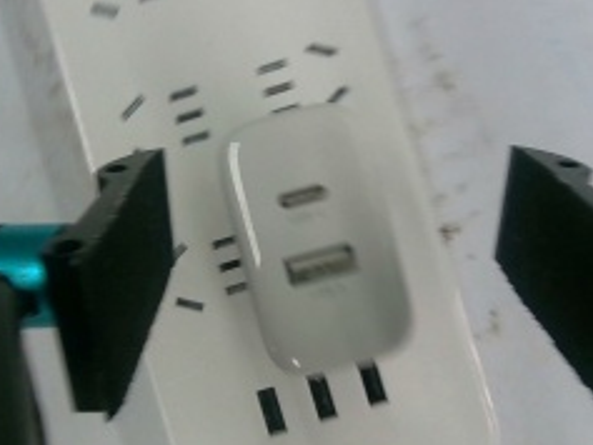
> What's the depth of the charger near 319,248 in this frame (cm)? Round it. Spell it out.
fourteen centimetres
> Is point 491,138 more than 40 centimetres from where the picture was taken? Write 1 for yes and 0 for no.
0
> distance from camera to point 168,393 (cm)? Round it. Spell it out.
fourteen centimetres
> Quick one: point 466,296 nearer the lens than point 286,221? Write 1 for yes and 0 for no.
0
> What's the camera's distance to point 356,336 (cm)? Round it. Spell it out.
fourteen centimetres
> Where along the depth axis is point 196,78, counting from the camera (cm)? Round it. Spell it out.
fifteen centimetres
> In this picture, how far from the camera is point 431,371 (cm)? Round it. Spell it out.
fourteen centimetres
> Straight-line distance, point 466,296 to point 356,336 (cm)? Round it. Spell it out.
five centimetres
